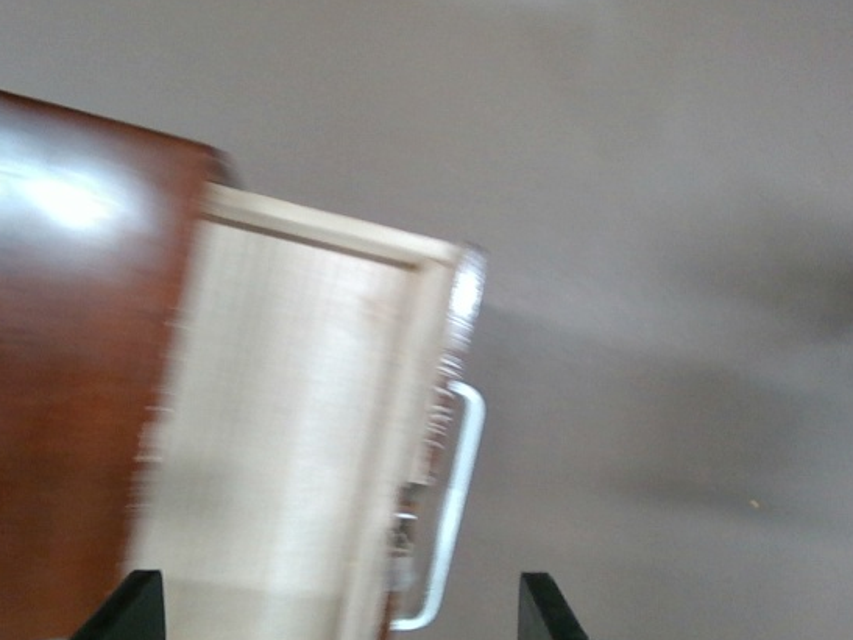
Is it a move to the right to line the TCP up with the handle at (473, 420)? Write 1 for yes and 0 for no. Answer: 1
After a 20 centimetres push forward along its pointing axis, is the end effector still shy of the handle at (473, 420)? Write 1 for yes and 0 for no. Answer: 1
